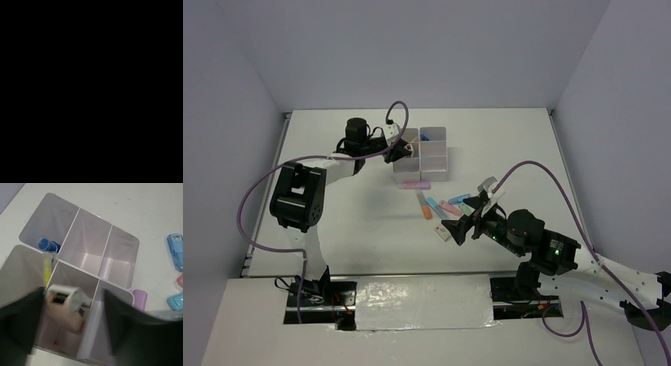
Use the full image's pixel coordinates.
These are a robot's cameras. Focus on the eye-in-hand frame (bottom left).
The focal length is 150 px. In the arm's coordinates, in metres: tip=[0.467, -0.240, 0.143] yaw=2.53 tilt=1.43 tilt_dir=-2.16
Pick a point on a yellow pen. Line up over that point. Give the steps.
Yellow pen: at (47, 268)
Spot straight below the gripper: (85, 322)
Error right in the picture: about -0.029 m
Error up in the picture: about 0.030 m
Picture right, in the arm's axes = (cos(yaw), sin(yaw)) = (cos(2.53), sin(2.53)) = (-0.819, 0.574)
Picture up, in the arm's axes = (-sin(yaw), cos(yaw)) = (-0.574, -0.819)
Move = error right * picture right + error up * picture up = -0.029 * (-0.819, 0.574) + 0.030 * (-0.574, -0.819) = (0.007, -0.041) m
Target = tip + move = (0.467, -0.240) + (0.007, -0.041) = (0.474, -0.281) m
Length of the move = sqrt(0.007^2 + (-0.041)^2) = 0.042 m
Lined up before moving (within 0.02 m)? 0.042 >= 0.02, so no
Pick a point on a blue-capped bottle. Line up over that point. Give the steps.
Blue-capped bottle: at (46, 244)
Spot straight below the gripper: (85, 322)
Error right in the picture: about -0.032 m
Error up in the picture: about 0.059 m
Picture right, in the arm's axes = (cos(yaw), sin(yaw)) = (cos(2.53), sin(2.53)) = (-0.819, 0.574)
Picture up, in the arm's axes = (-sin(yaw), cos(yaw)) = (-0.574, -0.819)
Move = error right * picture right + error up * picture up = -0.032 * (-0.819, 0.574) + 0.059 * (-0.574, -0.819) = (-0.008, -0.067) m
Target = tip + move = (0.467, -0.240) + (-0.008, -0.067) = (0.459, -0.307) m
Length of the move = sqrt((-0.008)^2 + (-0.067)^2) = 0.067 m
Lined up before moving (within 0.02 m)? 0.067 >= 0.02, so no
